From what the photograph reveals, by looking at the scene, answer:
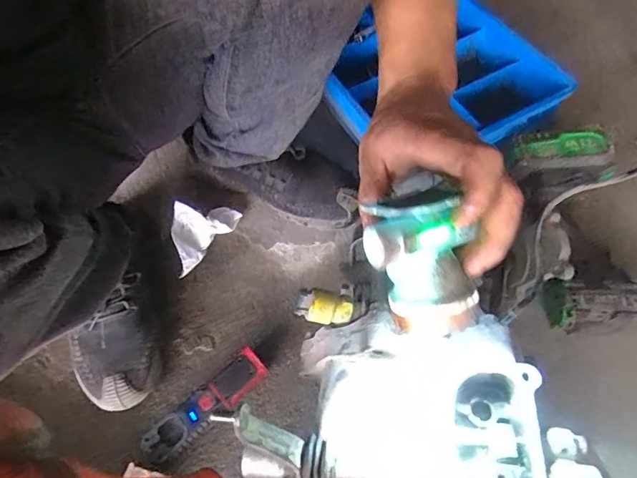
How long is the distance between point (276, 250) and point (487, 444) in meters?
0.377

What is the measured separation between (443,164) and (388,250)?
6.1cm

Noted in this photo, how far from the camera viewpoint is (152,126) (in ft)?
1.523

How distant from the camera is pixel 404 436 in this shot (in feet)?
1.101

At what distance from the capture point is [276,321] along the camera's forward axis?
0.567 metres

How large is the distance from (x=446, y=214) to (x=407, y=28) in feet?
0.501

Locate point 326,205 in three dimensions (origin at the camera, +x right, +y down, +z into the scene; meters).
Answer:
(0.011, -0.045, 0.599)

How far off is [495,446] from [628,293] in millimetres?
297

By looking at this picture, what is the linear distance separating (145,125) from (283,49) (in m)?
0.198

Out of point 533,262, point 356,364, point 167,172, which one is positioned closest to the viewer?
point 356,364

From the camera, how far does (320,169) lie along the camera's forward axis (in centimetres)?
60.9

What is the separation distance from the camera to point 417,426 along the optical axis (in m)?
0.334

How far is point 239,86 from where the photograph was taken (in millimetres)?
372

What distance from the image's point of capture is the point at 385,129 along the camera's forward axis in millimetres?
294

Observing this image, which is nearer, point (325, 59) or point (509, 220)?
point (509, 220)

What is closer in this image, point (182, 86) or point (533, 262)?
point (182, 86)

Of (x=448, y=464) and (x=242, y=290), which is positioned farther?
(x=242, y=290)

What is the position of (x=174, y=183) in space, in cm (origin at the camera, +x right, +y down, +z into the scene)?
(-22.4, -8.6, 70.2)

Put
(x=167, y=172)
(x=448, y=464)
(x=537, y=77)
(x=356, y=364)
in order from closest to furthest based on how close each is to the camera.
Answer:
(x=448, y=464), (x=356, y=364), (x=537, y=77), (x=167, y=172)

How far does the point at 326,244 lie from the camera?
62.0cm

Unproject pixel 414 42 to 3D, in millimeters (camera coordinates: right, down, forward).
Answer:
(70, -143, 328)

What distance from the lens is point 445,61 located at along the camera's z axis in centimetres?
33.6

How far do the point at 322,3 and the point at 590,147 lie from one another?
432 millimetres
